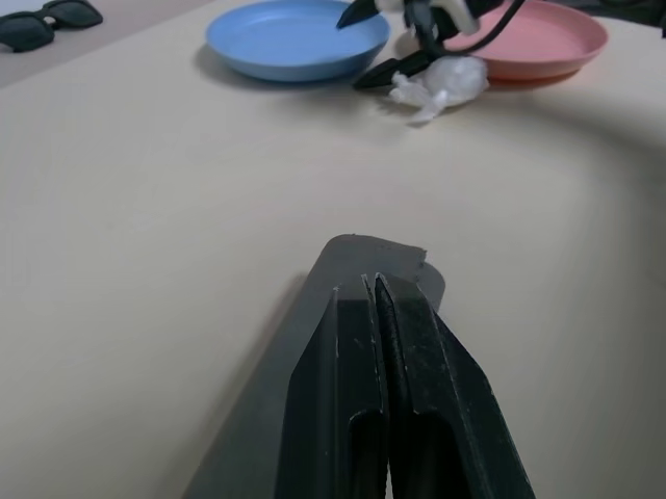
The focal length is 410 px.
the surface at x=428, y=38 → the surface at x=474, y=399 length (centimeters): 33.4
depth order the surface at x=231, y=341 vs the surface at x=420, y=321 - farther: surface at x=231, y=341
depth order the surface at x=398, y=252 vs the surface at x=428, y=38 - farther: surface at x=428, y=38
